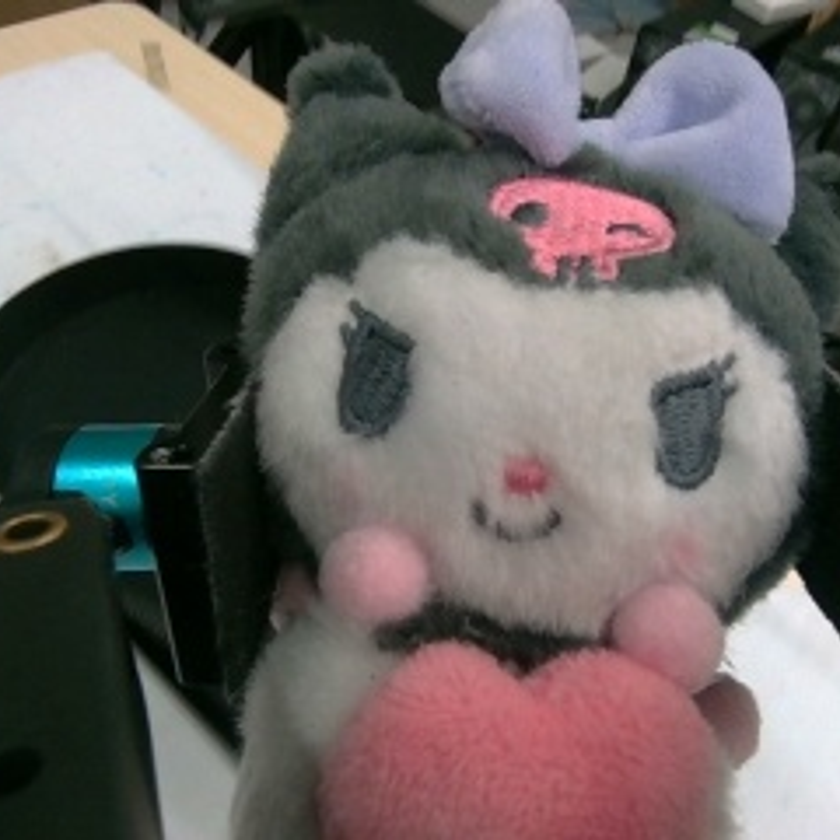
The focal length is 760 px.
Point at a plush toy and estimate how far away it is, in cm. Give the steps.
Location: (551, 281)
Endpoints: (252, 417), (808, 426)
Apparent size = √((808 − 252)² + (426 − 417)²) = 556 px
Actual size ≈ 6.4 cm
Depth = focal length × actual size ÷ apparent size = 760 × 6.4 ÷ 556 = 8.7 cm
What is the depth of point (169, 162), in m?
0.442
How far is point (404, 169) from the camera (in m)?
0.088
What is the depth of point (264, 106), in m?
0.513
